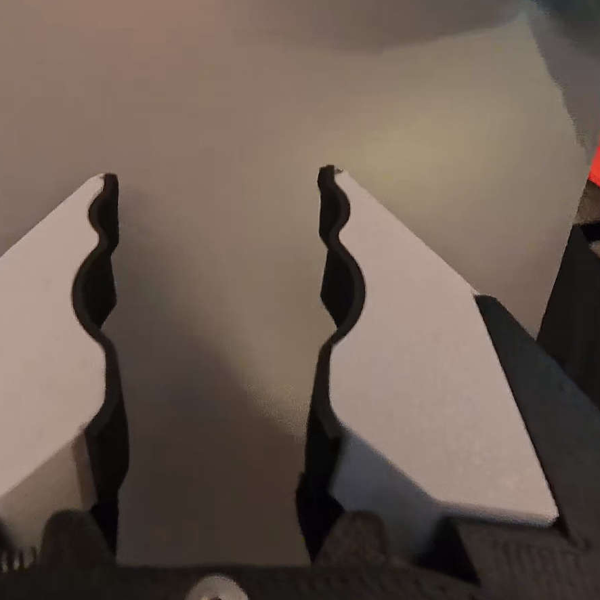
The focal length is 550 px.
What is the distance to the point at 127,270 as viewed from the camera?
6.71 inches

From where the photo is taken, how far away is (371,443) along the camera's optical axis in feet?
0.237

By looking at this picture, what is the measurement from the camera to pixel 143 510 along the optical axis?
0.168 m

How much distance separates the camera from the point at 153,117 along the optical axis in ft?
0.592

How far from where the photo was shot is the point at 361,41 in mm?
247

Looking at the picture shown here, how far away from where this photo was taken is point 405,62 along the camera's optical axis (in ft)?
0.869

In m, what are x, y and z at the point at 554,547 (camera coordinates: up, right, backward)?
(-0.025, 0.026, -0.066)

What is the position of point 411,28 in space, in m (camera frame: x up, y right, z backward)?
(0.139, 0.053, -0.270)

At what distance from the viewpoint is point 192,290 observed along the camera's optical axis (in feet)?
0.604

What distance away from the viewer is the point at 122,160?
0.172 meters

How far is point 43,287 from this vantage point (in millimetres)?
88
